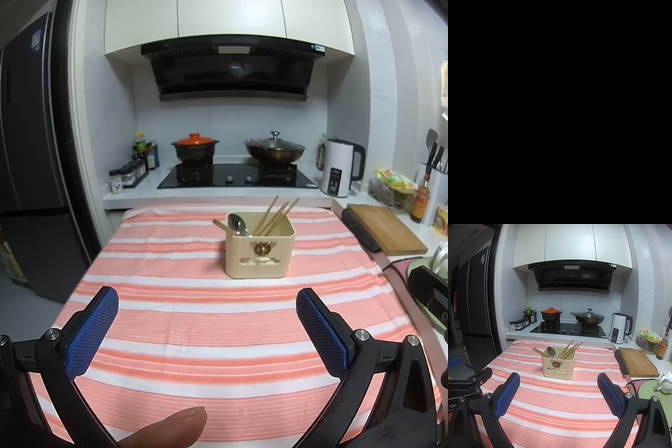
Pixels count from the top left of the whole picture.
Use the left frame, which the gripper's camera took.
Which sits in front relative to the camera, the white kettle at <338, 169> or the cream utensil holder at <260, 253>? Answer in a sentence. The nearer to the camera, of the white kettle at <338, 169> and the cream utensil holder at <260, 253>, is the cream utensil holder.
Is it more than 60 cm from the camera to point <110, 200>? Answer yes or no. yes
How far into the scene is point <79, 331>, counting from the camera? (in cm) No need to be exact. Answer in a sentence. The distance between the lens and point <79, 331> is 6 cm.
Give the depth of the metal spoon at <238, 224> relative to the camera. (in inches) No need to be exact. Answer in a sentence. In camera coordinates, the metal spoon at <238, 224> has a depth of 21 in.
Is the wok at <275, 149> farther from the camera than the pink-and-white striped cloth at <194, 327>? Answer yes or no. yes
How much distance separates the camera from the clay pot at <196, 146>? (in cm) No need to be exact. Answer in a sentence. In this image, the depth of the clay pot at <196, 146> is roughly 98 cm.
